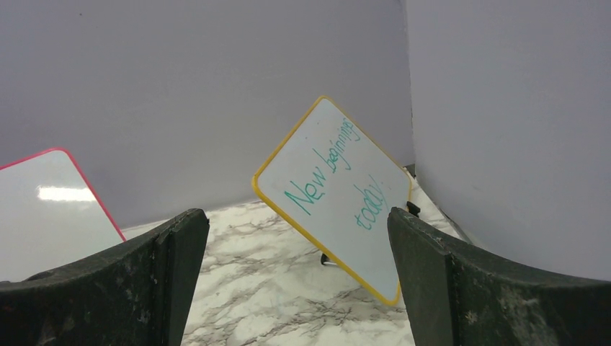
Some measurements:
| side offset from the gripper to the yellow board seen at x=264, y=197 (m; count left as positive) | 0.051 |
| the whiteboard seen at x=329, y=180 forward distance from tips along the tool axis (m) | 0.242 |
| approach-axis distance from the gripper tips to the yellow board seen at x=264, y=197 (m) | 0.156 |
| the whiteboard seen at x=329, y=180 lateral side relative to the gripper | right |
